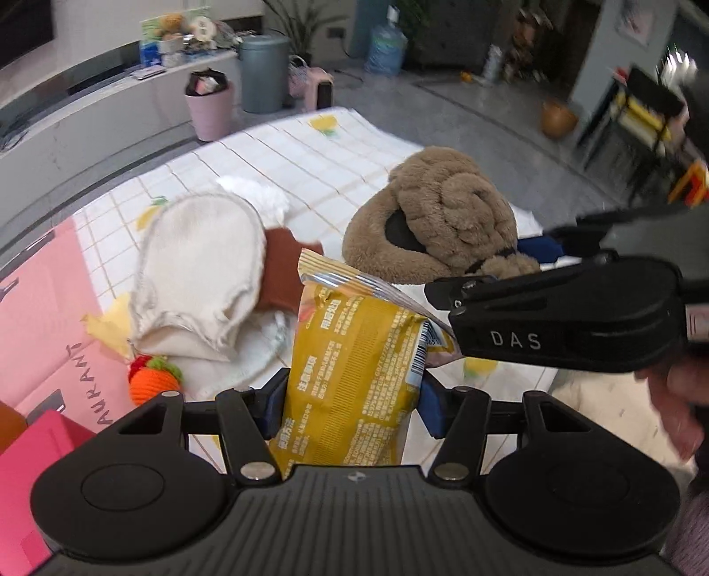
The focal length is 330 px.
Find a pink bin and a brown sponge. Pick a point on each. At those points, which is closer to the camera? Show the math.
Pink bin: pixel (208, 109), depth ≈ 107.7 cm
Brown sponge: pixel (284, 266), depth ≈ 26.4 cm
Depths: 26.4 < 107.7
Answer: brown sponge
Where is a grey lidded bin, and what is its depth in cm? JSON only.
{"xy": [264, 73], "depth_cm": 123.7}
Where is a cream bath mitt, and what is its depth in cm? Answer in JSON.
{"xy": [200, 270], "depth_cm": 25.4}
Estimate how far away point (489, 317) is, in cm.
11.2
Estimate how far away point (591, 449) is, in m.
0.055
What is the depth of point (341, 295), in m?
0.126
